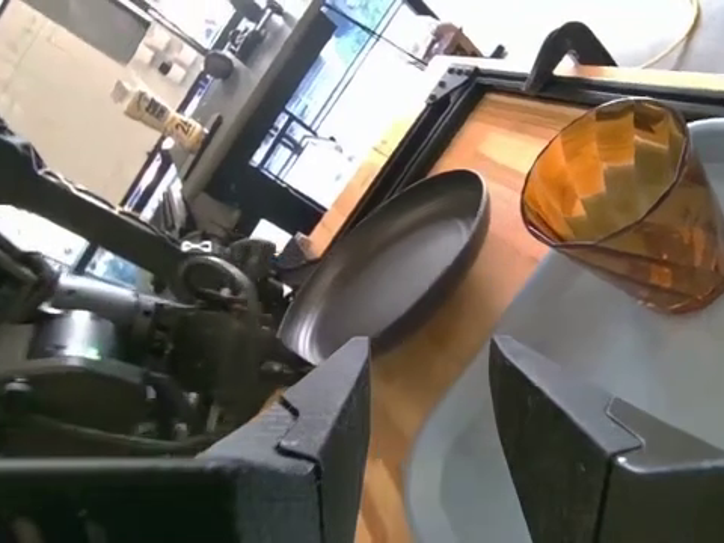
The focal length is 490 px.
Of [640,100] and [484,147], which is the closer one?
[640,100]

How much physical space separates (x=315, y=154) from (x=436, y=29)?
1311 millimetres

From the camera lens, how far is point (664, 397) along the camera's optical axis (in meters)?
0.277

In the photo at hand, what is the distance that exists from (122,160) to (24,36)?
2.345 ft

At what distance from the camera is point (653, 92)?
0.365 meters

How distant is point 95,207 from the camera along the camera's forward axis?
49.2 centimetres

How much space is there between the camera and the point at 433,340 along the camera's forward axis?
454 mm

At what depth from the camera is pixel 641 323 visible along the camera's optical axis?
0.307 metres

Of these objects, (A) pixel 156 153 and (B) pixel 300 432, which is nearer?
(B) pixel 300 432

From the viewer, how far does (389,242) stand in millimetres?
540

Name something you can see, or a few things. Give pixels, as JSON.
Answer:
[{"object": "cup", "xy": [637, 204]}]

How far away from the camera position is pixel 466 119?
1.906ft

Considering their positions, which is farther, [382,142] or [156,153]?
[156,153]

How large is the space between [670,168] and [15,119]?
3.185m

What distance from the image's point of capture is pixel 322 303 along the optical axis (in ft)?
1.846

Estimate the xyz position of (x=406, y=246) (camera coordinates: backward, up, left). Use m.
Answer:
(-0.514, 0.026, -0.047)

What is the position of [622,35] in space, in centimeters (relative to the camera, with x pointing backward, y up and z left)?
(-169.3, 84.6, -93.2)

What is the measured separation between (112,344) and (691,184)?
0.308 metres
